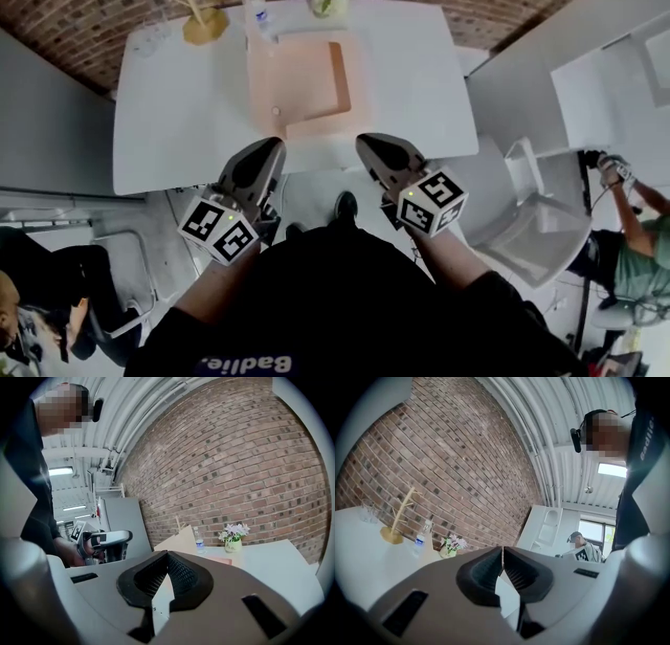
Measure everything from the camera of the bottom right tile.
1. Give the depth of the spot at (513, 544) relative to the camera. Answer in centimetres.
About 132.2 centimetres from the camera.
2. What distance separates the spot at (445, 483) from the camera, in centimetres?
It's 50.5 centimetres away.
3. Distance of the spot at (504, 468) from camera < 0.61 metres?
No
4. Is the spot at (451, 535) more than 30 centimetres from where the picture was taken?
Yes
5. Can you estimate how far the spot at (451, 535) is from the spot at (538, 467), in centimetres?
Around 175.2 centimetres.
